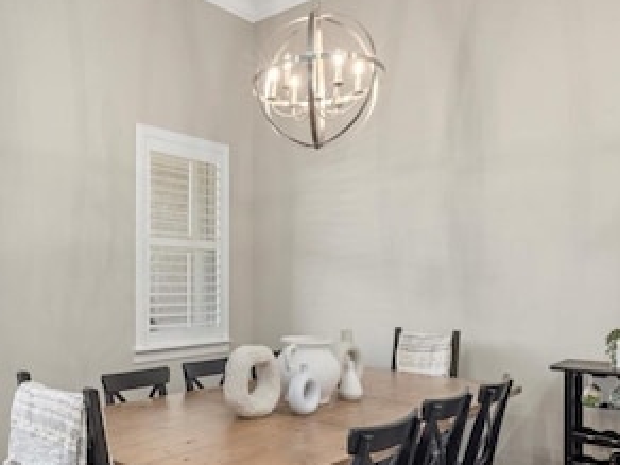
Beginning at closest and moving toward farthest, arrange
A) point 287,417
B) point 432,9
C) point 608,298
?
point 287,417
point 608,298
point 432,9

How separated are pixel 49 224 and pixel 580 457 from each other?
329cm

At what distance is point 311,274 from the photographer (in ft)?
15.5

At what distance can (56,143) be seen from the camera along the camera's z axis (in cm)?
342

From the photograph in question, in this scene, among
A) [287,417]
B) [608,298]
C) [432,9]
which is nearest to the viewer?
[287,417]

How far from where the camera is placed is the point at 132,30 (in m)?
4.05

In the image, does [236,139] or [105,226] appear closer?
[105,226]

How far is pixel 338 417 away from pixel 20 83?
2.65m

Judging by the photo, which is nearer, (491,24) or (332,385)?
(332,385)

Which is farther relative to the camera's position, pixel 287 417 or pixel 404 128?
pixel 404 128

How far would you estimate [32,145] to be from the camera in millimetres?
3275

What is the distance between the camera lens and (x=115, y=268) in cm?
377

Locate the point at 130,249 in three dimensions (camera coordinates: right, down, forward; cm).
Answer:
(-130, 12, 390)

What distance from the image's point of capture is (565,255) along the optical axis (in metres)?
3.81

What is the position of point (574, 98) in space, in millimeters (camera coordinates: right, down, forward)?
(1447, -748, 3866)

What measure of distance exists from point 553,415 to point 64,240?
3.18 m

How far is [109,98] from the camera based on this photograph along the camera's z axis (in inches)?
150

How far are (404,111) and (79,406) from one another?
348cm

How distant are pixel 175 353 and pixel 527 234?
98.6 inches

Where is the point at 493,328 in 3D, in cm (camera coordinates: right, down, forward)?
(110, 63, 396)

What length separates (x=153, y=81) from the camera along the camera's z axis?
420 cm

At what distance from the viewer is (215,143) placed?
15.7 ft

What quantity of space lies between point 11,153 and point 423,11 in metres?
2.97
